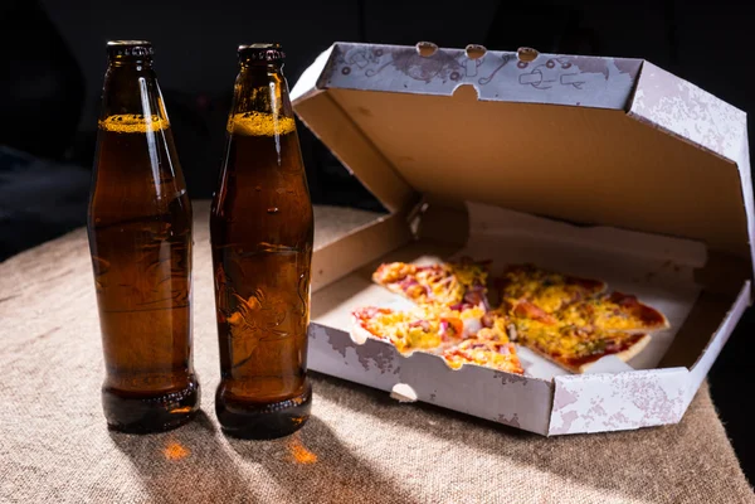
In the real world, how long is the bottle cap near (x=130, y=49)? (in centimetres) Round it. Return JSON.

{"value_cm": 3}

